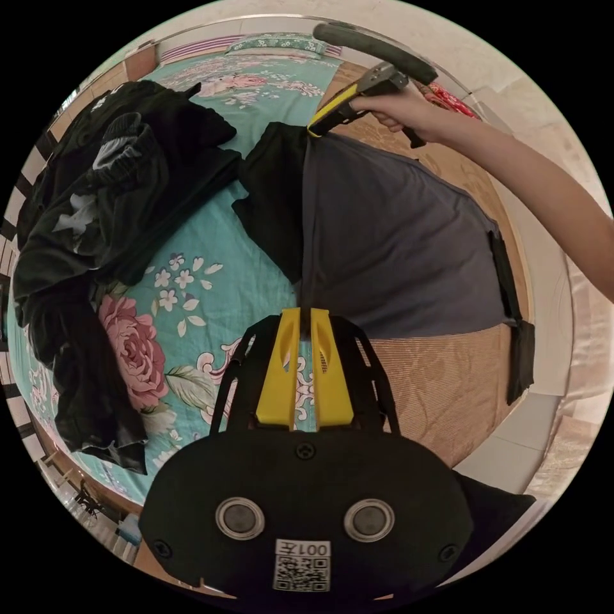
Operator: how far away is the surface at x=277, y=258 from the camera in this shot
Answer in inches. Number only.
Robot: 7
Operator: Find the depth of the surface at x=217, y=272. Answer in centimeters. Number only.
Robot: 17
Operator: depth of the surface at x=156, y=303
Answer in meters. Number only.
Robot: 0.15
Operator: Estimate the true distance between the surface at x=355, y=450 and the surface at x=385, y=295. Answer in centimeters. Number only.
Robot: 19
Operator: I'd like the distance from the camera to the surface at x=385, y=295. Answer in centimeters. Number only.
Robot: 21
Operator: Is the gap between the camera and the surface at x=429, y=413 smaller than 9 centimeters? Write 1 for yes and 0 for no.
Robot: 0
